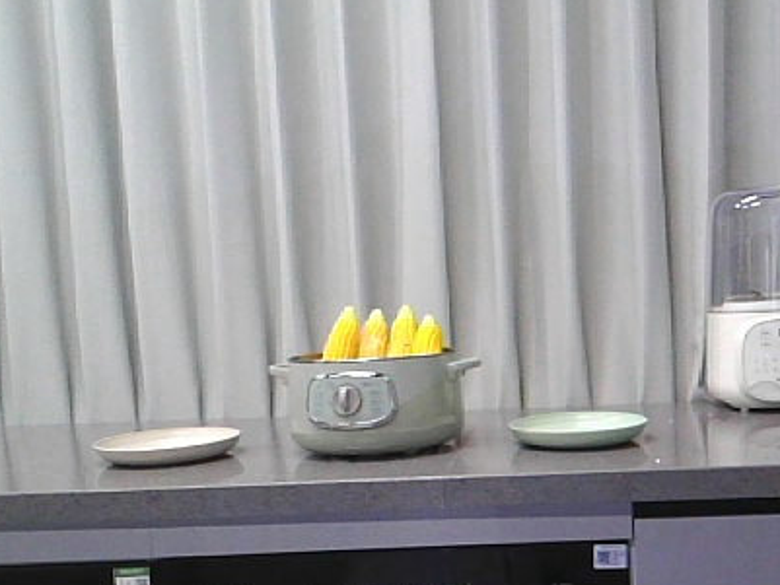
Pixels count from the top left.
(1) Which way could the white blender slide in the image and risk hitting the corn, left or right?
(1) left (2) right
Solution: 1
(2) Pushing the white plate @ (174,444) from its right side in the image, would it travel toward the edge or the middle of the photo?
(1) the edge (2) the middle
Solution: 1
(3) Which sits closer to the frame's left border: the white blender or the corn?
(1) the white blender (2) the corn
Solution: 2
